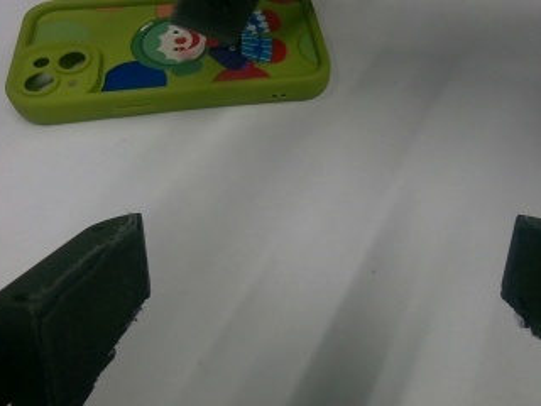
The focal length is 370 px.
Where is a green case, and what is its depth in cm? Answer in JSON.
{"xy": [107, 63], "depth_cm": 17.6}
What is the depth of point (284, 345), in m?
0.132
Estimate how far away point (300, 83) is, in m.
0.176
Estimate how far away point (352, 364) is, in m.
0.131
